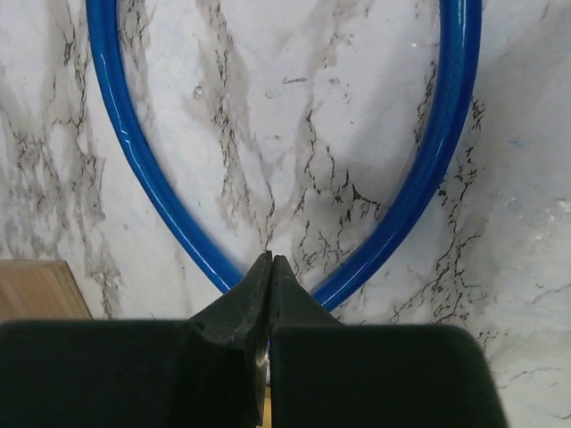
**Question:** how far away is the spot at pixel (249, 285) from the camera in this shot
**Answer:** around 105mm

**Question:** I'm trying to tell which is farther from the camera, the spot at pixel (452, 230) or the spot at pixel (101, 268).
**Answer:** the spot at pixel (101, 268)

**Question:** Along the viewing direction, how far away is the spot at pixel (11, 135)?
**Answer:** around 254mm

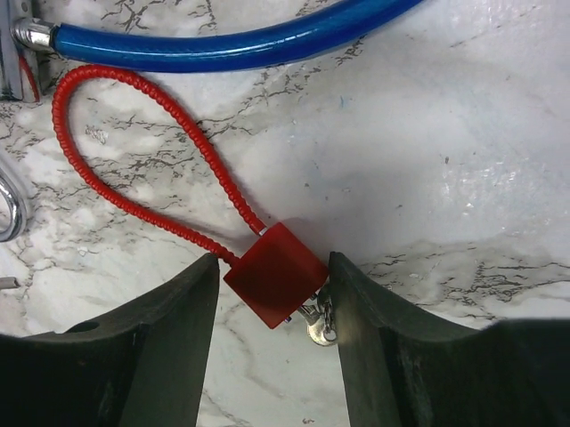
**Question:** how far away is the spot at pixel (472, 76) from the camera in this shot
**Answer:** around 114mm

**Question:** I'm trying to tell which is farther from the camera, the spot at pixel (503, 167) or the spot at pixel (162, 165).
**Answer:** the spot at pixel (162, 165)

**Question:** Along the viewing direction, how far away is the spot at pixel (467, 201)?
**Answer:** around 130mm

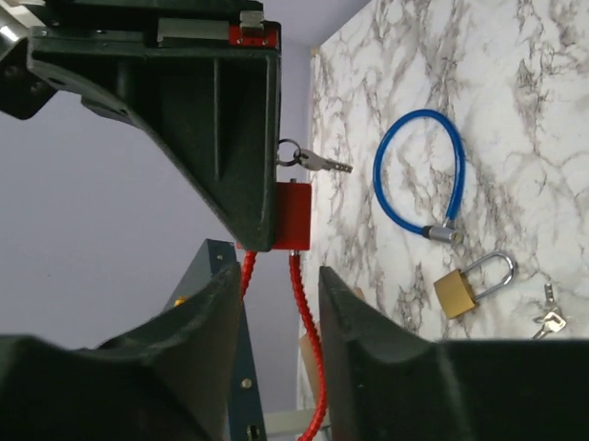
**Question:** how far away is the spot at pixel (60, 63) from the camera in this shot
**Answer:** around 151mm

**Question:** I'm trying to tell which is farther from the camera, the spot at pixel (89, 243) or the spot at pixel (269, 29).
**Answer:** the spot at pixel (89, 243)

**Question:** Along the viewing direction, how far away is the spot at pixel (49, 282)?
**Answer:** around 623mm

